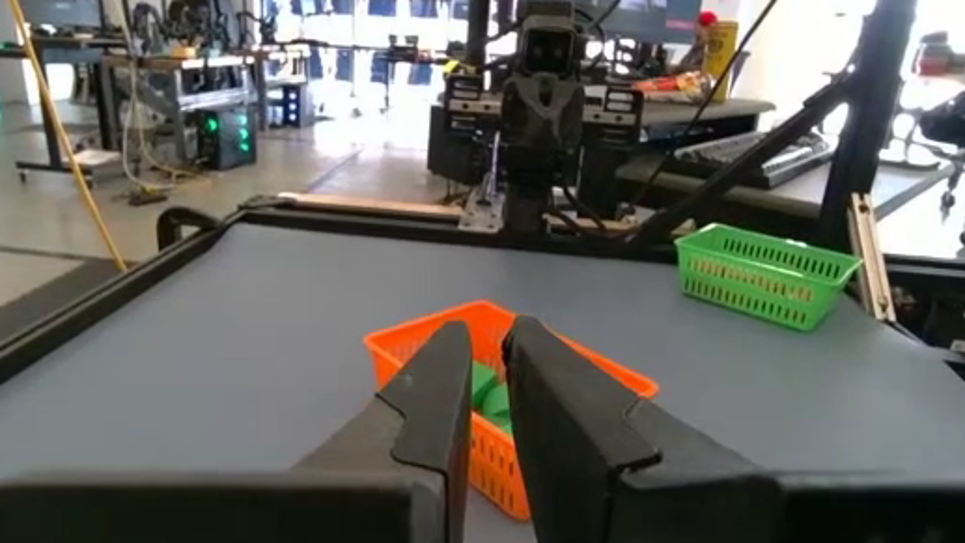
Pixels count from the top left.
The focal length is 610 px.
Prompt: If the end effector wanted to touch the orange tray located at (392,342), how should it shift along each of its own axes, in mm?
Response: 37mm left, 138mm down, 261mm forward

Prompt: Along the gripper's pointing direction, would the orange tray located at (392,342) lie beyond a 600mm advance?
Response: no

